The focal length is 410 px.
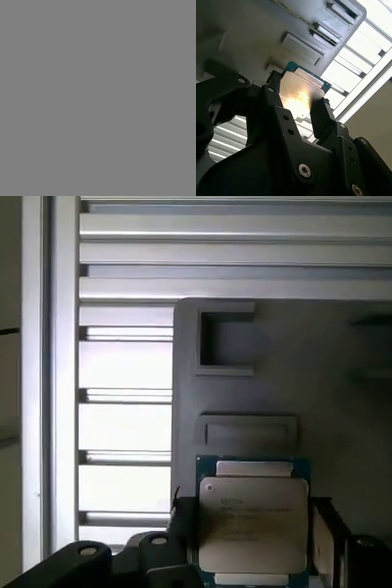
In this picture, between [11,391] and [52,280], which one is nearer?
[52,280]

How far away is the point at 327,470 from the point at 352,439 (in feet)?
0.082

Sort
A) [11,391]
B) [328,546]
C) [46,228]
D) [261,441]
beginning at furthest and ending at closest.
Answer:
1. [11,391]
2. [46,228]
3. [261,441]
4. [328,546]

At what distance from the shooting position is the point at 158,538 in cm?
12.0

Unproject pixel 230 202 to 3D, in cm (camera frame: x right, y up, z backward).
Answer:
(2.2, 11.9, -25.0)

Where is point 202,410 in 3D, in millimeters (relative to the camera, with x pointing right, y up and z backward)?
(4, -12, -249)

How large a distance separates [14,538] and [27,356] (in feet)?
3.542

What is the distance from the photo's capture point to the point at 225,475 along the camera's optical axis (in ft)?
0.520

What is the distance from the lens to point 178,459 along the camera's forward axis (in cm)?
25.2

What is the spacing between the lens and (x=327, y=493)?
246 mm

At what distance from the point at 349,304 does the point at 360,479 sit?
0.355 ft

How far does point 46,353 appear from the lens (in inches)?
10.43

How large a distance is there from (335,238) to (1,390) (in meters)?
1.097

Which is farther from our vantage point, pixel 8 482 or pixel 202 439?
pixel 8 482

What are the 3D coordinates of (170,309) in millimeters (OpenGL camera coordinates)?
(-16, 52, -256)

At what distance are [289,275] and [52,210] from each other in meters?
0.156

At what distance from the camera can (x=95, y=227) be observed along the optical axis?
257 mm

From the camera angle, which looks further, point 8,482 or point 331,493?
point 8,482

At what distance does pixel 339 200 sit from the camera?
245 millimetres

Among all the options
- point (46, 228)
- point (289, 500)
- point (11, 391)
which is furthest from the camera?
point (11, 391)

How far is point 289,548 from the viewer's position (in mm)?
154

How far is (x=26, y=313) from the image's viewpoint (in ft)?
0.859

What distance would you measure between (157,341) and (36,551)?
157mm
